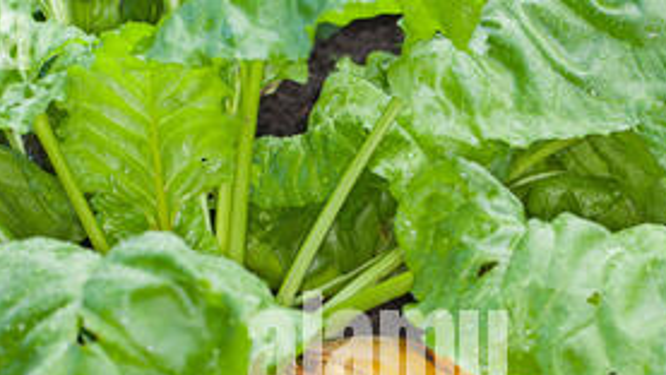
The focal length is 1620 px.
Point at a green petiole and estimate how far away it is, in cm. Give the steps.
Position in the image: (335, 205)
Opposite edges: (280, 301), (397, 99)
Apparent size = sqrt((397 - 280)^2 + (301 - 99)^2) = 233 px
Actual size: about 13.8 cm
Depth = focal length * actual size / apparent size = 1620 * 13.8 / 233 = 95.9 cm
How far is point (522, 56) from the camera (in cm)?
87.6
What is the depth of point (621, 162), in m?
0.99
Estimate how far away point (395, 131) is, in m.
0.92
